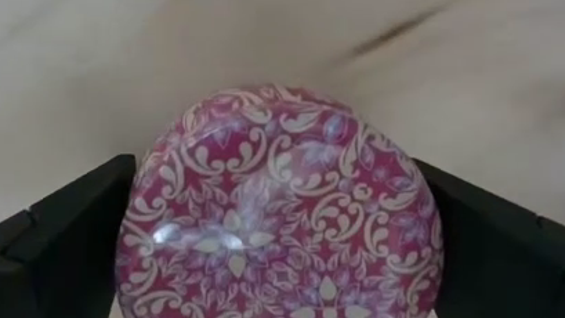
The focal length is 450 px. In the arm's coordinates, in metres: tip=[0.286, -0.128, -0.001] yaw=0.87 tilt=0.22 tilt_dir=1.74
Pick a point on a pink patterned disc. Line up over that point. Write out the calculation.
Pink patterned disc: pixel (279, 239)
Where the gripper would land: (265, 176)
Gap right in the image ≈ -0.004 m
Gap up in the image ≈ 0.000 m
Image right, in the arm's axes = (cos(yaw), sin(yaw)) = (cos(0.87), sin(0.87)) = (0.645, 0.764)
Image up, in the arm's axes = (-sin(yaw), cos(yaw)) = (-0.764, 0.645)
Move = gap right · image right + gap up · image up = -0.004 · (0.645, 0.764) + 0.000 · (-0.764, 0.645) = (-0.003, -0.003) m
New position = tip + move = (0.286, -0.128) + (-0.003, -0.003) = (0.283, -0.131) m
Length of the move = √((-0.003)² + (-0.003)²) = 0.004 m
Lined up before moving (within 0.02 m)? 0.004 < 0.02, so yes
